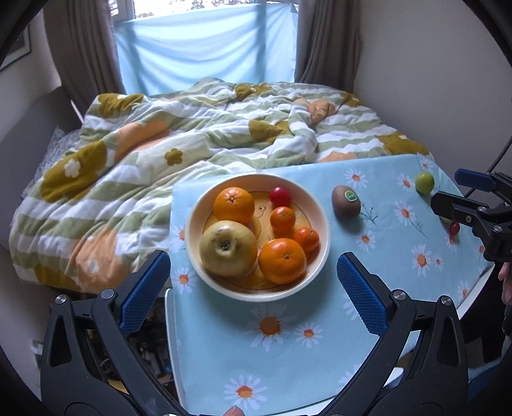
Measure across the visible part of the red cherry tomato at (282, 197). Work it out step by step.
Actual size: about 3.5 cm
Edges: (269, 198), (291, 197)
Size in pixels = sqrt((291 - 269)^2 + (198 - 197)^2) = 22 px
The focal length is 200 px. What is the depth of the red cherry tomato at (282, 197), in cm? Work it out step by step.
Depth = focal length * actual size / size in pixels = 200 * 3.5 / 22 = 31.8 cm
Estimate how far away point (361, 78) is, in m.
1.088
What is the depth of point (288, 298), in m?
0.231
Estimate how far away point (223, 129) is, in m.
0.722
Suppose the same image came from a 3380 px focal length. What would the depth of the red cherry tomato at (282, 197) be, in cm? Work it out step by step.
Depth = focal length * actual size / size in pixels = 3380 * 3.5 / 22 = 537.7 cm
